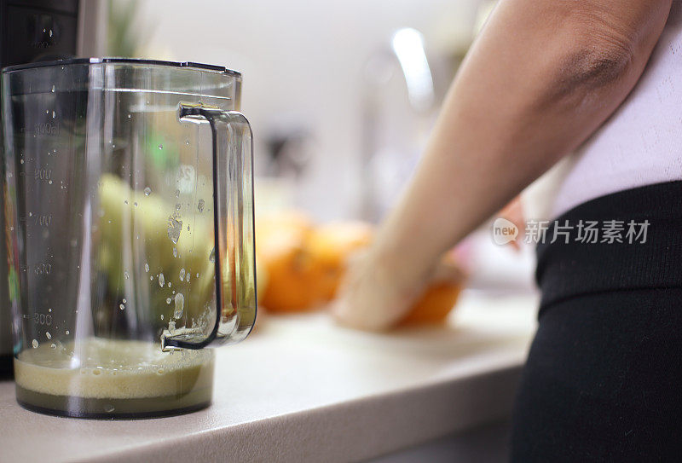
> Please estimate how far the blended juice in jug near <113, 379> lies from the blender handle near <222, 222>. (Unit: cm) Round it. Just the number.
10
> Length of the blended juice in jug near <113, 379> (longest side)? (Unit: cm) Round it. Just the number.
10
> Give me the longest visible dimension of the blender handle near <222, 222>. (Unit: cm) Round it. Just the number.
12
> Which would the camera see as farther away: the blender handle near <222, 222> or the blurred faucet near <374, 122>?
blurred faucet
